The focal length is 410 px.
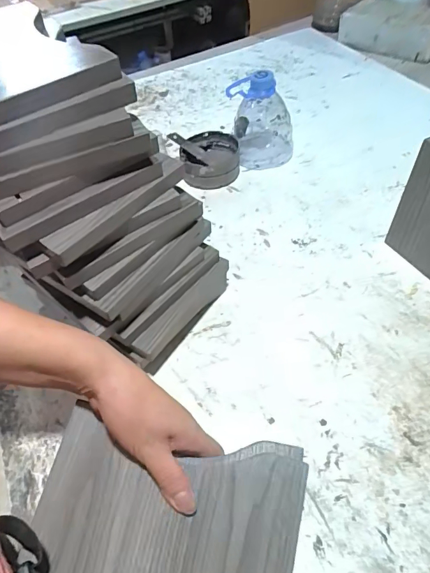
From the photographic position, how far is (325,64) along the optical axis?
0.87 metres

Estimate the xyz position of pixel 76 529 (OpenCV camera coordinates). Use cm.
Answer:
(-10.6, 18.4, 30.1)

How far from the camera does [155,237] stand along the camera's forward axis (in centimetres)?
37.6

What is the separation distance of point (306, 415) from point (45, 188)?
1.011 feet

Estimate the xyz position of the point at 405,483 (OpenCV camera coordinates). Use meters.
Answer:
(0.162, 0.169, 0.354)

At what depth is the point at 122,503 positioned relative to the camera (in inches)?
11.94

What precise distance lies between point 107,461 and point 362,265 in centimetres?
37.1

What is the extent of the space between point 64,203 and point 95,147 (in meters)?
0.05

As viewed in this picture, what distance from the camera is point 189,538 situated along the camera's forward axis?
0.29m

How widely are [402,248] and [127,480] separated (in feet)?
1.34

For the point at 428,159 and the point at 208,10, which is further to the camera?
the point at 208,10

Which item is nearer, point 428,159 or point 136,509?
point 136,509

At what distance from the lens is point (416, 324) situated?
45.7cm

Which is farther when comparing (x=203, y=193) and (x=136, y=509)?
(x=203, y=193)

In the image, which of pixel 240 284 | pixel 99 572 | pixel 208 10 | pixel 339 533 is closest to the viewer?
pixel 99 572

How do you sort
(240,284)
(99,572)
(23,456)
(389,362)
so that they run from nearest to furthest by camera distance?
(99,572) < (23,456) < (389,362) < (240,284)

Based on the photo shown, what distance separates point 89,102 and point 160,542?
0.33m

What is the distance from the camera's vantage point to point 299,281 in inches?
19.68

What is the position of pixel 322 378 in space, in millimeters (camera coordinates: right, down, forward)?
(109, 94, 419)

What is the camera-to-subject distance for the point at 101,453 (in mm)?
323

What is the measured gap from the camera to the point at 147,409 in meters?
0.30

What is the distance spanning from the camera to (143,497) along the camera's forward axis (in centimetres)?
30.2

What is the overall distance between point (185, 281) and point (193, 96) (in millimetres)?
554
